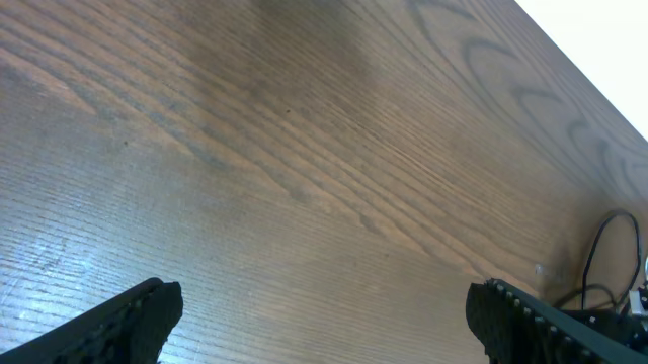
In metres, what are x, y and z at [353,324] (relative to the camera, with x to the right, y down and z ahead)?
(0.028, 0.146, 0.339)

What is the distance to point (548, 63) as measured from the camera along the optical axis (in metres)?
0.459

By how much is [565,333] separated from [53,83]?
0.300 meters

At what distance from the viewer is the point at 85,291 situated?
23.7cm

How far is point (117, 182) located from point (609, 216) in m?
0.709

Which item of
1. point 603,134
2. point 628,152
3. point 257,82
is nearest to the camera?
point 257,82

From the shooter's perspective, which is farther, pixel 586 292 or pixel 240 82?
pixel 586 292

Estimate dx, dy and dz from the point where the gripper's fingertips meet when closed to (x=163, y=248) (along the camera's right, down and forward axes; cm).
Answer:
(-12.7, 1.8, 16.3)

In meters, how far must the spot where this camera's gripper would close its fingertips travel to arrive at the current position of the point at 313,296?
0.235

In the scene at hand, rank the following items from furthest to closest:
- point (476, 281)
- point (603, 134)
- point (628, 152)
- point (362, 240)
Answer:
point (628, 152)
point (603, 134)
point (476, 281)
point (362, 240)

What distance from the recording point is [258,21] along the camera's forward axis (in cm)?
28.1

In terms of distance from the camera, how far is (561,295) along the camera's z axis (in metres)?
0.502

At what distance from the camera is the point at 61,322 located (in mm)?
232

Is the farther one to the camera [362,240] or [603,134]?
[603,134]

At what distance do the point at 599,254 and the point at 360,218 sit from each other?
0.479 meters

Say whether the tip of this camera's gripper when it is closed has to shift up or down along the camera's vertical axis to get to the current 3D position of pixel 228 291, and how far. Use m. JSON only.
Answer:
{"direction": "down", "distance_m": 0.060}

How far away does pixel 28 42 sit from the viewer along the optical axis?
0.216 meters

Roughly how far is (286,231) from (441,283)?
0.210 m

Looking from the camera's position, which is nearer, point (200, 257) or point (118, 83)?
point (118, 83)

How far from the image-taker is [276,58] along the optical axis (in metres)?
0.290

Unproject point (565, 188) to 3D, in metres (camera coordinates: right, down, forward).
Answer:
(0.361, 0.009, 0.492)

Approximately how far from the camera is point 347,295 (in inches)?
13.15

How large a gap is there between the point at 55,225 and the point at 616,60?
0.669 m

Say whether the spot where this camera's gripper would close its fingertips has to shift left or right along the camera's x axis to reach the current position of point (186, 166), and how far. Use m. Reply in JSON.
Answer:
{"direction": "left", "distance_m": 0.111}

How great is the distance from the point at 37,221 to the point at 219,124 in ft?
0.462

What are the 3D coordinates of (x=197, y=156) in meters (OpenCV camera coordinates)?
(-0.104, -0.021, 0.266)

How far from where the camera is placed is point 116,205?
243 mm
